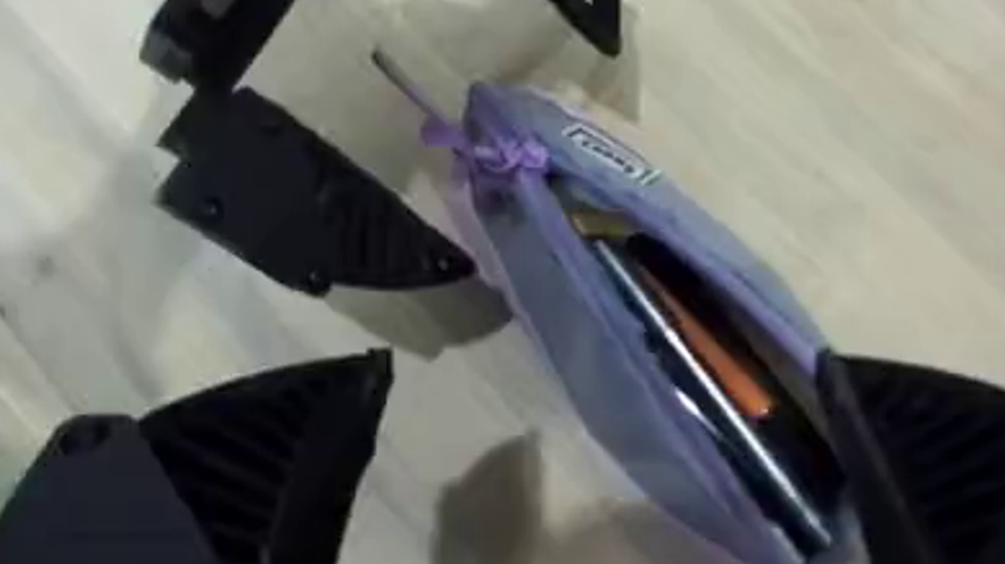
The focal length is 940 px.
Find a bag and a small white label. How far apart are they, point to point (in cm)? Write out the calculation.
Bag: at (550, 176), depth ≈ 32.4 cm
Small white label: at (586, 135), depth ≈ 33.8 cm
Gap across the image ≈ 2.0 cm
Depth gap = 33.8 - 32.4 = 1.4 cm
Total distance = √(gap across the image² + depth gap²) = √(2.0² + 1.4²) = 2.4 cm
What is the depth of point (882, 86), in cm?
41.7
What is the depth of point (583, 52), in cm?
42.7
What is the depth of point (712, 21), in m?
0.427
